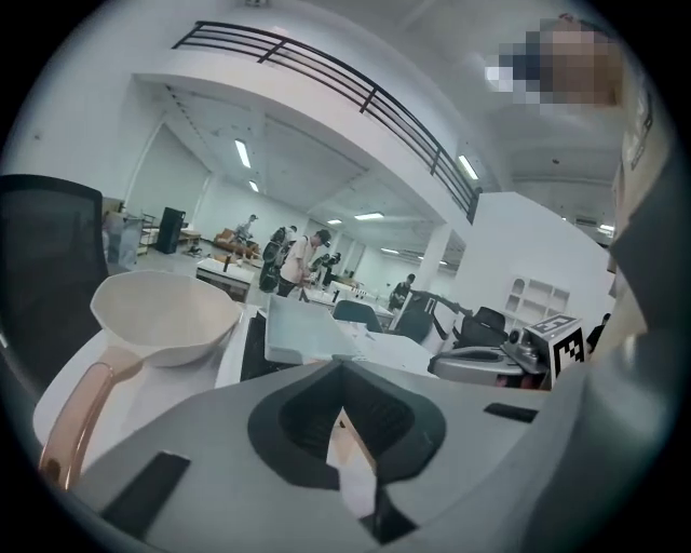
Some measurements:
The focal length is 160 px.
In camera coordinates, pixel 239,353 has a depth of 0.232 meters.
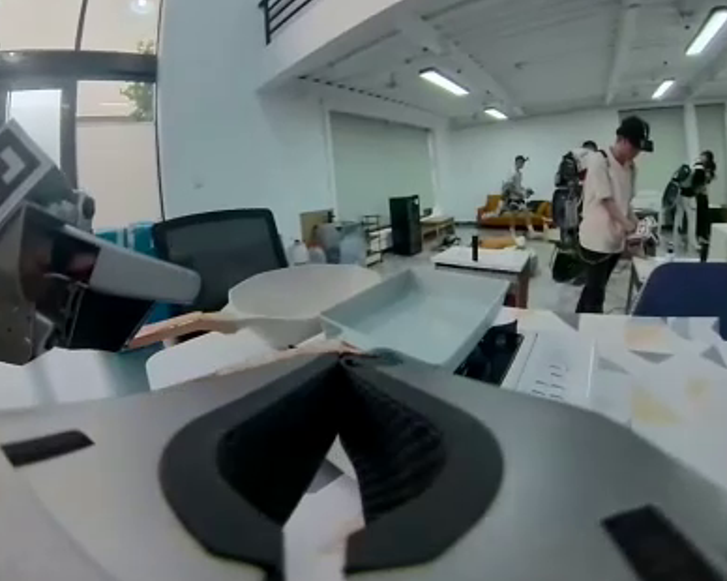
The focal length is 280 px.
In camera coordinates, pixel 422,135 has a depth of 5.575 meters.
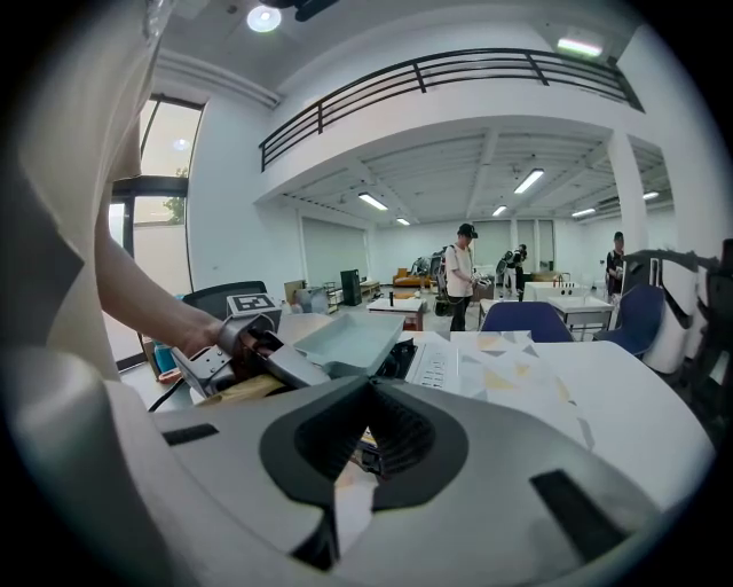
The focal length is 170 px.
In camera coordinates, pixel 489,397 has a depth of 0.276 meters.
